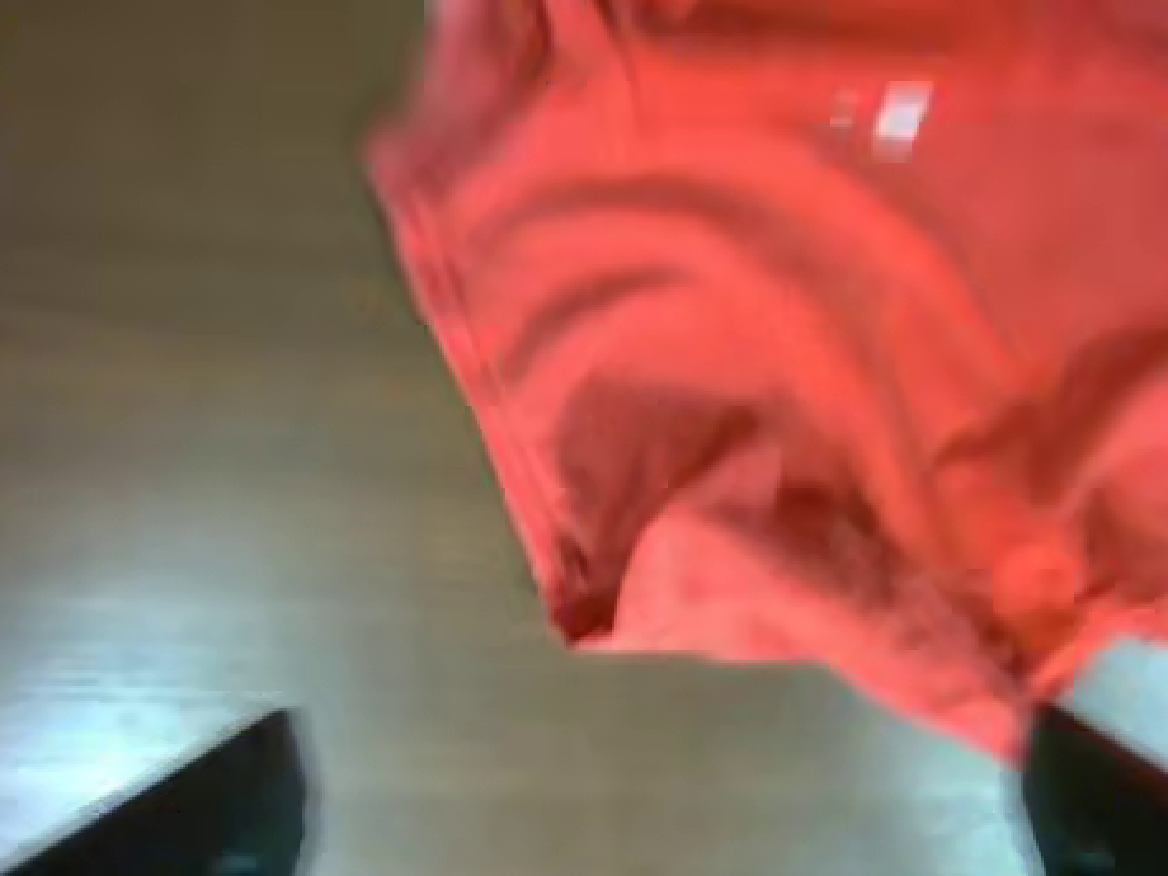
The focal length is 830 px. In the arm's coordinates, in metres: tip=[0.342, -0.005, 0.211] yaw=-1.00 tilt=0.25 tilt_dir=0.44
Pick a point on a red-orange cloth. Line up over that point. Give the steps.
Red-orange cloth: pixel (953, 295)
Going straight down, the gripper lands at: (649, 427)
Offset right in the image ≈ 0.113 m
Offset up in the image ≈ 0.050 m
Image right, in the arm's axes = (cos(yaw), sin(yaw)) = (cos(-1.00), sin(-1.00)) = (0.540, -0.841)
Image up, in the arm's axes = (-sin(yaw), cos(yaw)) = (0.841, 0.540)
Move = offset right · image right + offset up · image up = 0.113 · (0.540, -0.841) + 0.050 · (0.841, 0.540) = (0.103, -0.068) m
Goal = tip + move = (0.342, -0.005) + (0.103, -0.068) = (0.445, -0.073) m
Length of the move = √(0.103² + (-0.068)²) = 0.123 m
Already lined up (within 0.02 m)? 0.123 ≥ 0.02, so no
